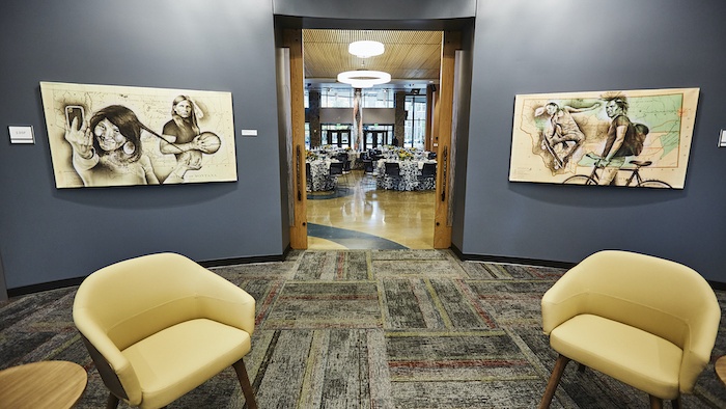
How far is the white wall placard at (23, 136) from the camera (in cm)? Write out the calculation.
Edges: (9, 134), (34, 135)
Real size ≈ 22.2 cm
Size in pixels = √((34 - 9)² + (135 - 134)²) = 25 px
Focal length ≈ 340 px
Distance = focal length · real size / size in pixels = 340 · 22.2 / 25 = 301.9 cm
